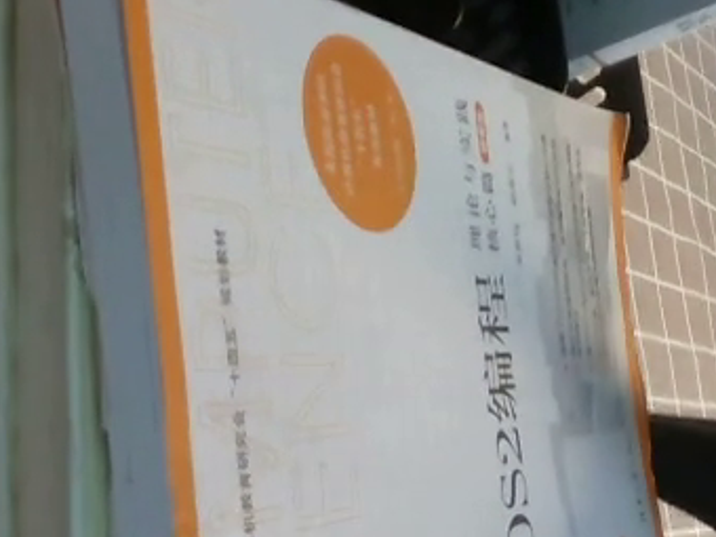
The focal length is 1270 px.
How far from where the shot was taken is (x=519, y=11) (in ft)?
1.72

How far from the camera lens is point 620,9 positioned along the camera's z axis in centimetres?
49.3

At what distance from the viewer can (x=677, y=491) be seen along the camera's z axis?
1.505ft

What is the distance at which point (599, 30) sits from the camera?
500 mm

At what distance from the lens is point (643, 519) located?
44.4 cm

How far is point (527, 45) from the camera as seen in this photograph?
1.710 ft

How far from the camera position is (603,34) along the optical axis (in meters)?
0.50
